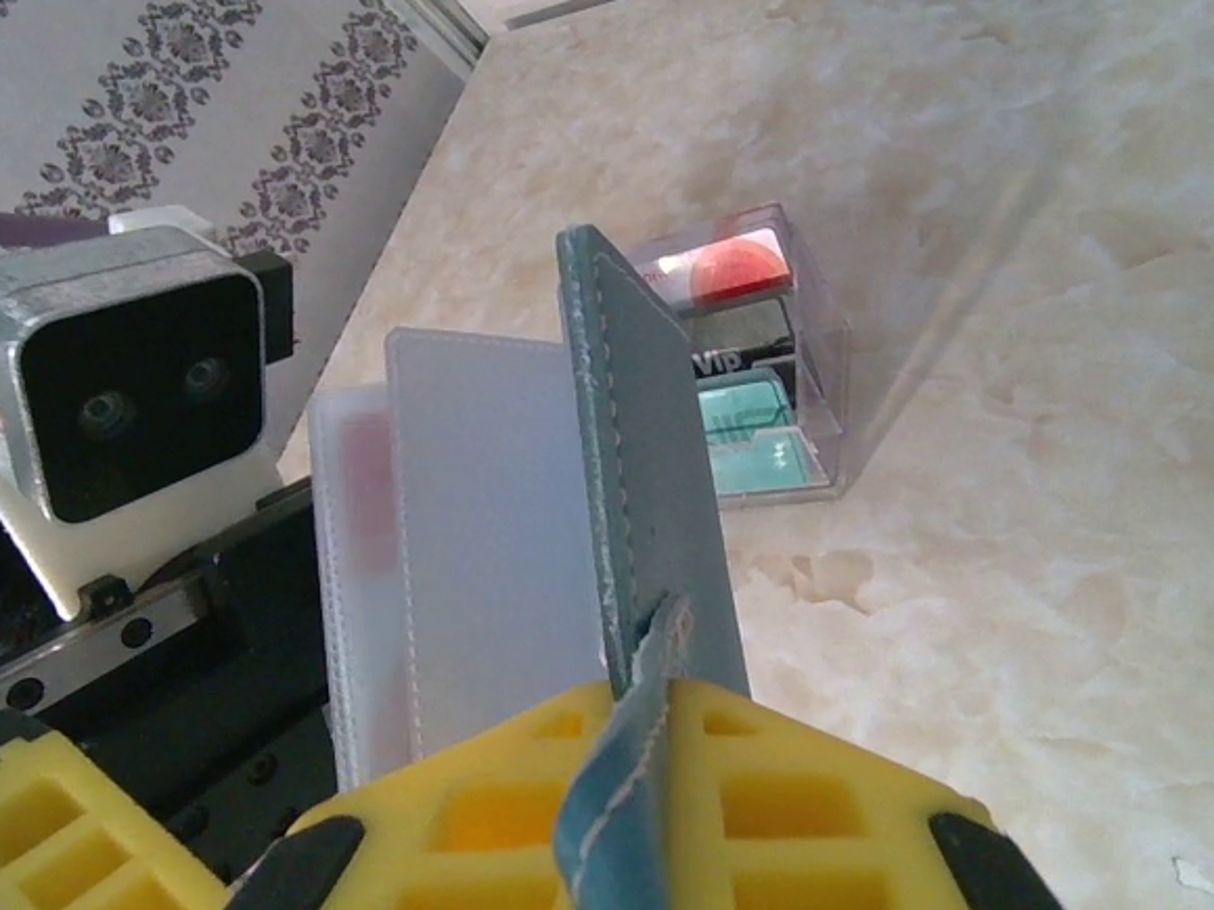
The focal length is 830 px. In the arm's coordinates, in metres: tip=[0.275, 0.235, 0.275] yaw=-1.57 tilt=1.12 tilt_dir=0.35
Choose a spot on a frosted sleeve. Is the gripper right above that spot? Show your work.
Frosted sleeve: pixel (478, 534)
Spot straight below the gripper: (1085, 856)
Offset right in the image ≈ -0.033 m
Offset up in the image ≈ 0.033 m
Image right, in the arm's axes = (cos(yaw), sin(yaw)) = (cos(-1.57), sin(-1.57)) = (0.001, -1.000)
Image up, in the arm's axes = (-sin(yaw), cos(yaw)) = (1.000, 0.001)
Move = offset right · image right + offset up · image up = -0.033 · (0.001, -1.000) + 0.033 · (1.000, 0.001) = (0.033, 0.033) m
Goal = tip + move = (0.275, 0.235) + (0.033, 0.033) = (0.308, 0.268) m
Length of the move = √(0.033² + 0.033²) = 0.047 m
Lined up (within 0.02 m)? 0.047 ≥ 0.02, so no
